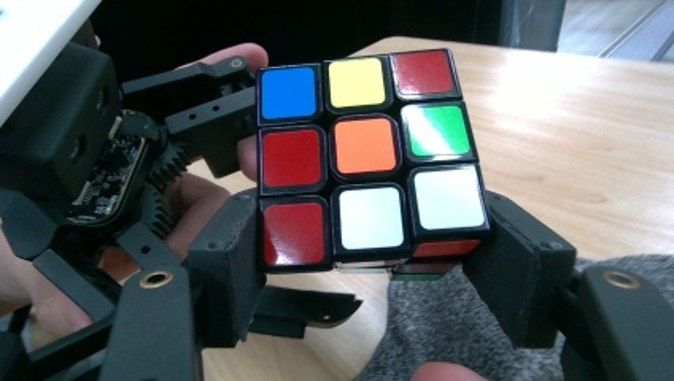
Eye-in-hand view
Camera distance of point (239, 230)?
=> 7.2 centimeters
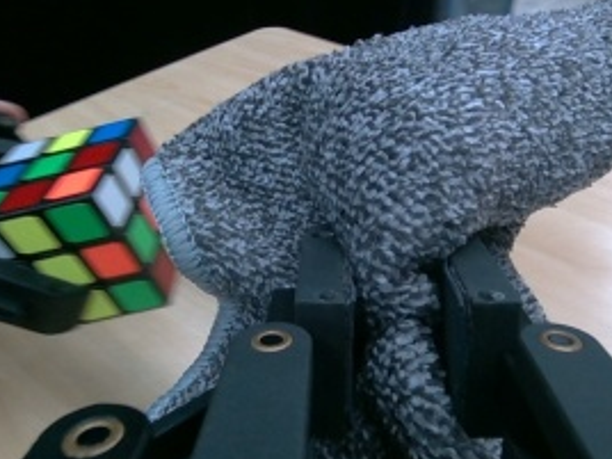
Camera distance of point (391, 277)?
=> 8.2 centimeters
